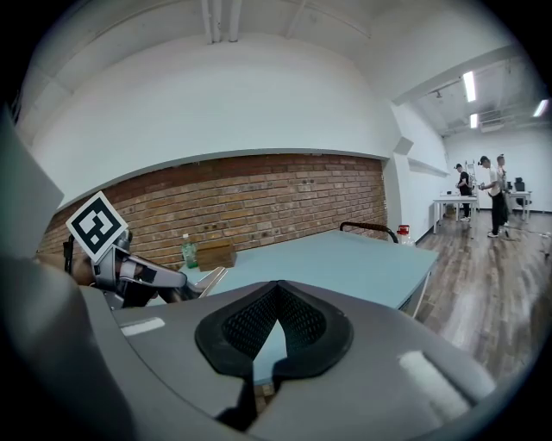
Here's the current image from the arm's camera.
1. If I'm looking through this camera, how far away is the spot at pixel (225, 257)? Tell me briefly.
Approximately 630 millimetres.
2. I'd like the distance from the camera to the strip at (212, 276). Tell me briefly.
It's about 213 millimetres away.
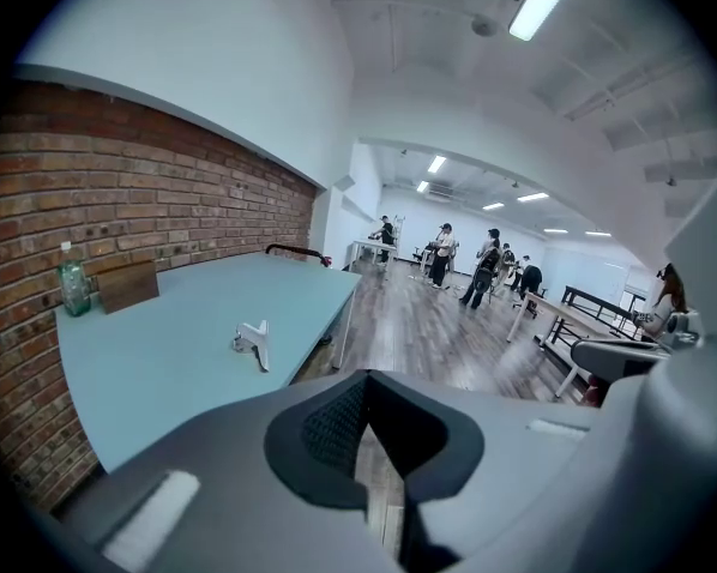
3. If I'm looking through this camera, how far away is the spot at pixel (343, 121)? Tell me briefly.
Approximately 1648 millimetres.
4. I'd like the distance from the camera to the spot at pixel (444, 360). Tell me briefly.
It's about 1603 millimetres away.
